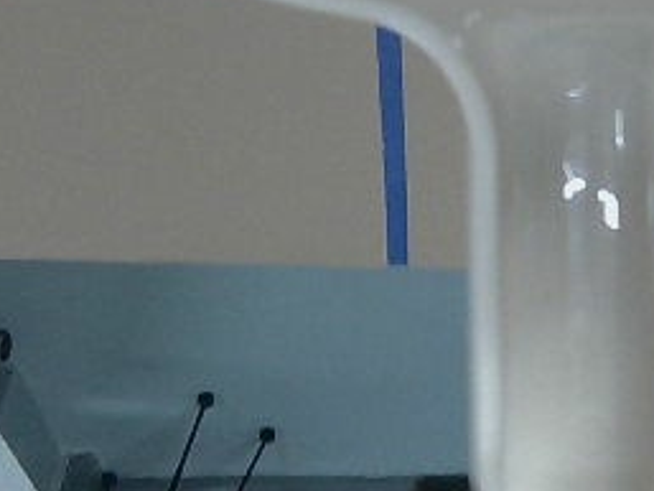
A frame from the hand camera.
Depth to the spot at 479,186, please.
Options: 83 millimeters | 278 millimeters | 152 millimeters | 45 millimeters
152 millimeters

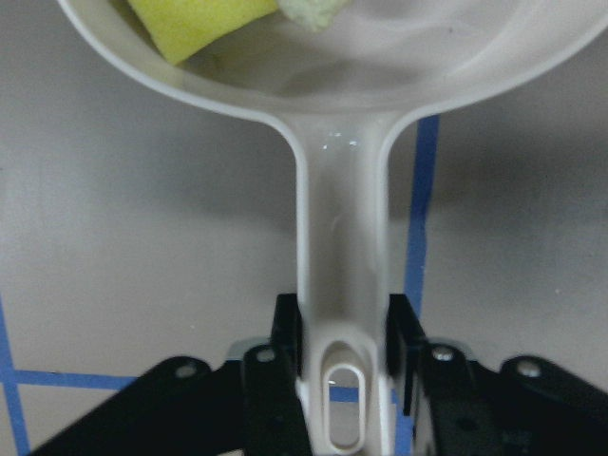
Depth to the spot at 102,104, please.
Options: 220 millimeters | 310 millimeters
220 millimeters

